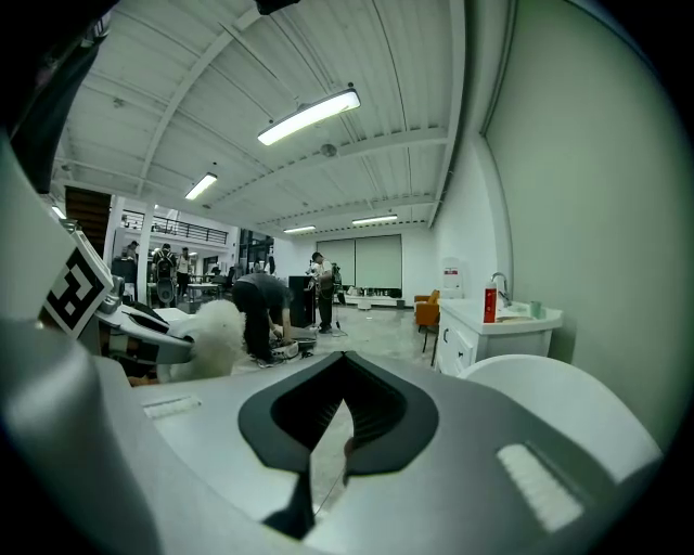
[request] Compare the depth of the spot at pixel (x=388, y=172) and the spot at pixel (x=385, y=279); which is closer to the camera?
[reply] the spot at pixel (x=388, y=172)
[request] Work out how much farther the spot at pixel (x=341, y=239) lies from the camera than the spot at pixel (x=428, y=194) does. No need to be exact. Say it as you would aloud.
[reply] one hundred eighty-one centimetres
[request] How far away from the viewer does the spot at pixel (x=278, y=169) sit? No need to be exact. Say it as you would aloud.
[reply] two hundred thirty-five centimetres
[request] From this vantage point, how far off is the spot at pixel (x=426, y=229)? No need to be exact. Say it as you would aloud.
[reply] four hundred twenty-five centimetres
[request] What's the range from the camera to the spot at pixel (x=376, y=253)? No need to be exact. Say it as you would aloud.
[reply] four hundred seventy centimetres
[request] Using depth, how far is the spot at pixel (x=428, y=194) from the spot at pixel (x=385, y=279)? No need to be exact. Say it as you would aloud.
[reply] two hundred fifty-one centimetres
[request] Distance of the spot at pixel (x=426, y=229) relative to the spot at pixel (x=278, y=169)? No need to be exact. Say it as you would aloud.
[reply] three hundred ninety-one centimetres
